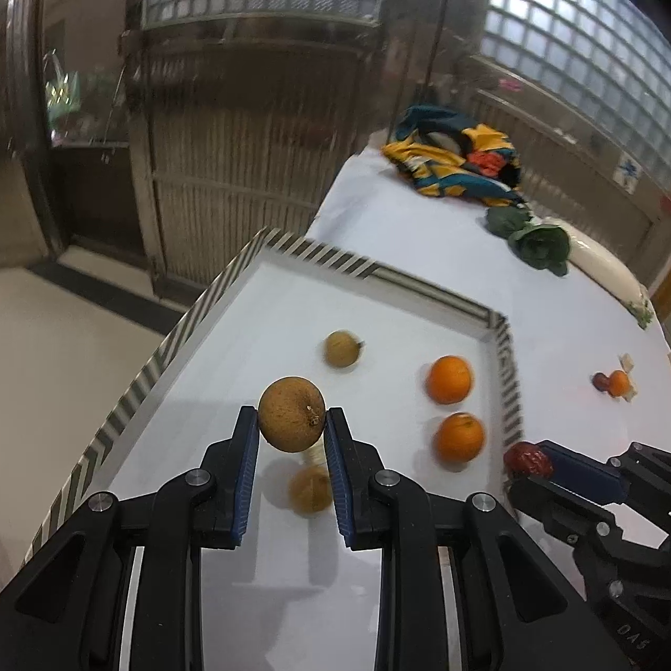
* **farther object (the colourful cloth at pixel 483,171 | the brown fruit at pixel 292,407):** the colourful cloth
